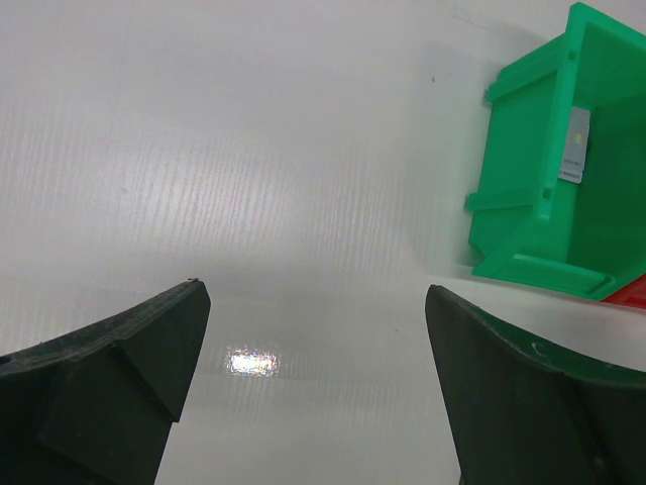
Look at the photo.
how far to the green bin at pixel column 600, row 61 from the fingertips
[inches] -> It measures 11.5 inches.
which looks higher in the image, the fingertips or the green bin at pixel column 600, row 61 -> The green bin at pixel column 600, row 61 is higher in the image.
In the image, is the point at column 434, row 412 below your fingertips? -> Yes.
